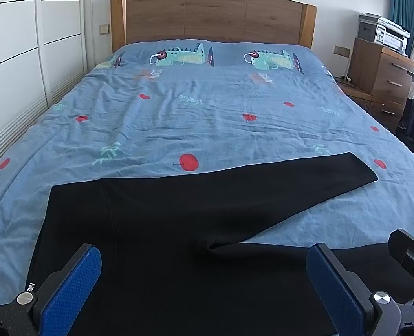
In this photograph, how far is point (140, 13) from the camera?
141.1 centimetres

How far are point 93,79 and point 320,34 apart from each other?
1.68 metres

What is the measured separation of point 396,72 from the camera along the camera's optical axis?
1.34 meters

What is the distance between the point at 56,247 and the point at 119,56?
1251 mm

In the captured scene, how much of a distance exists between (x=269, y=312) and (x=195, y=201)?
0.704 feet

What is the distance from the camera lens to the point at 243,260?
31.1 cm

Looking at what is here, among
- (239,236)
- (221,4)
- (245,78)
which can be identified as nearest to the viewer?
(239,236)

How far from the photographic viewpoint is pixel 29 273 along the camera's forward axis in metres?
0.26

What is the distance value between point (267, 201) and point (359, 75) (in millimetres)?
1843

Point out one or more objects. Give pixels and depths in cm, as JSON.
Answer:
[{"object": "wooden headboard", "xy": [212, 14], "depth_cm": 145.3}, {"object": "blue quilt", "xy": [201, 116], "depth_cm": 66.2}]

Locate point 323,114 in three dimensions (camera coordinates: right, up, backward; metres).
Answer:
(0.421, 0.194, -0.788)

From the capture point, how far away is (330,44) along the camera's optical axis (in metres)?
1.61

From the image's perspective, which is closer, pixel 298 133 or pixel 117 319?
pixel 117 319

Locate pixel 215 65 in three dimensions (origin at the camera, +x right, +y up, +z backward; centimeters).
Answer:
(4.9, 55.5, -122.0)

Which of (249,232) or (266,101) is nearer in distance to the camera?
(249,232)

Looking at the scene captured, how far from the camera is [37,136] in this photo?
0.57 meters

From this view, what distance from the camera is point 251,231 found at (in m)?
0.36

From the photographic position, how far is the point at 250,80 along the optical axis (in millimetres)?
1011
